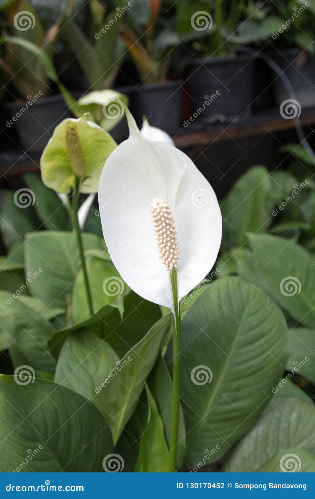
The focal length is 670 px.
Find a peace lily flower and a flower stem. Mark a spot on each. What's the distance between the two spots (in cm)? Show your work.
Peace lily flower: at (169, 222), depth ≈ 45.3 cm
Flower stem: at (175, 371), depth ≈ 48.8 cm
Gap in the image plane ≈ 10.8 cm
Depth gap = 48.8 − 45.3 = 3.5 cm
Total distance = √(gap in the image plane² + depth gap²) = √(10.8² + 3.5²) = 11.4 cm
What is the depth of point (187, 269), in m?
0.461
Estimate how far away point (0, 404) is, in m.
0.519
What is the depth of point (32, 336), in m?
0.696
